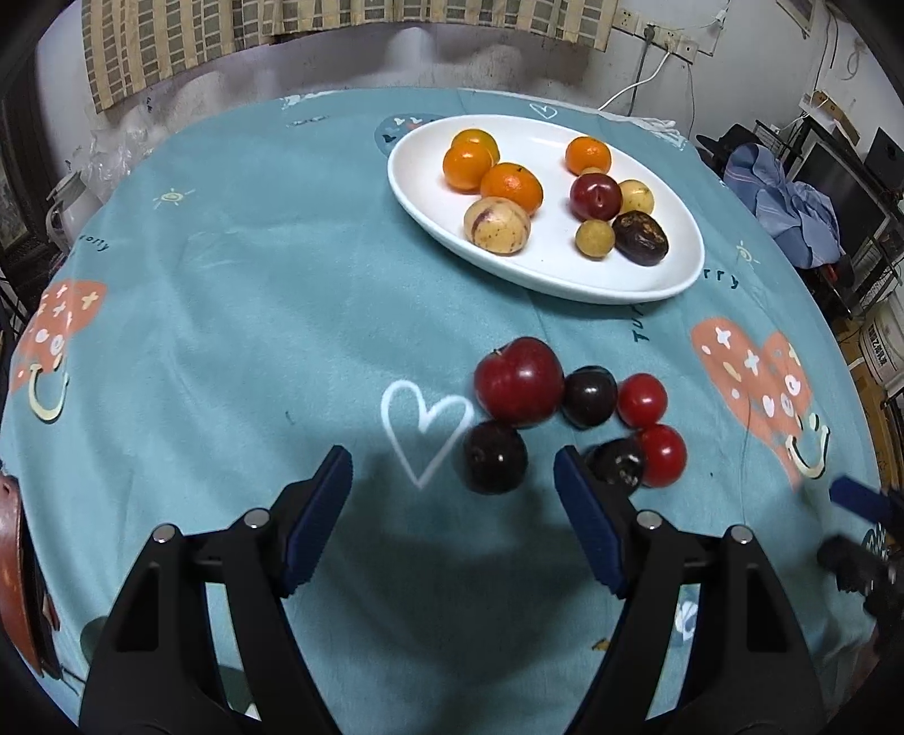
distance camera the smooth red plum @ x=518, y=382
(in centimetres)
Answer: 13.8 centimetres.
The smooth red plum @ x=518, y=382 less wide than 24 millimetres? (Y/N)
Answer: N.
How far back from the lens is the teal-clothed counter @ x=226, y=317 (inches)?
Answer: 6.8 inches.
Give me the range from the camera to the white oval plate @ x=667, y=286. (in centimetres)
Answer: 18.6 centimetres.
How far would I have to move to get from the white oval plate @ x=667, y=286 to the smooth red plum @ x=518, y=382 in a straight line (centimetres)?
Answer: 13.2 centimetres.
